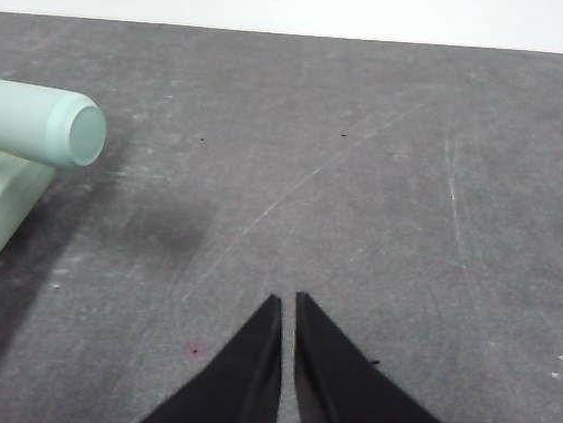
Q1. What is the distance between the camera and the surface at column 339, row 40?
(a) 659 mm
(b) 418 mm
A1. a

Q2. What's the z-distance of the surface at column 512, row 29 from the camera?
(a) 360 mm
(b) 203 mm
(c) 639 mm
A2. c

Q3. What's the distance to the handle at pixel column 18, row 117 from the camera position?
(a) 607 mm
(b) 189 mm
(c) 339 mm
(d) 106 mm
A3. b

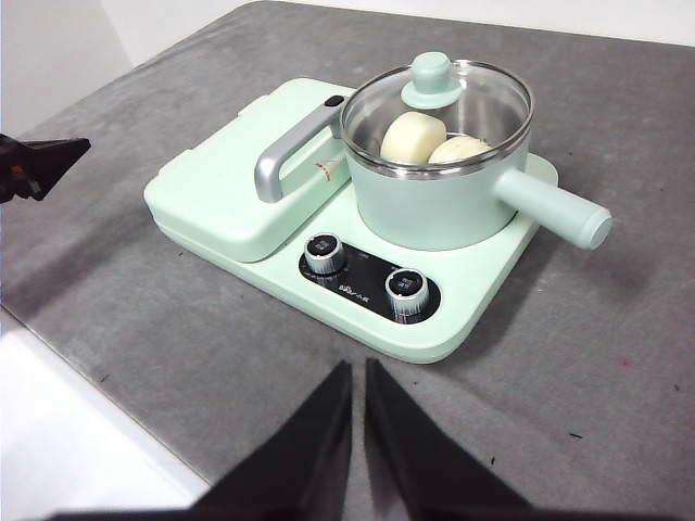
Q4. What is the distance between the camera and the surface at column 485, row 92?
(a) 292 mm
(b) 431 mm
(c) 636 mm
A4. b

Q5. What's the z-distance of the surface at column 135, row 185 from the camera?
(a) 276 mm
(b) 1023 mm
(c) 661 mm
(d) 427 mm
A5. c

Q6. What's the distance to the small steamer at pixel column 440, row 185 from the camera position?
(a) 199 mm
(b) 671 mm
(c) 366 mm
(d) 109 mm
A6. c

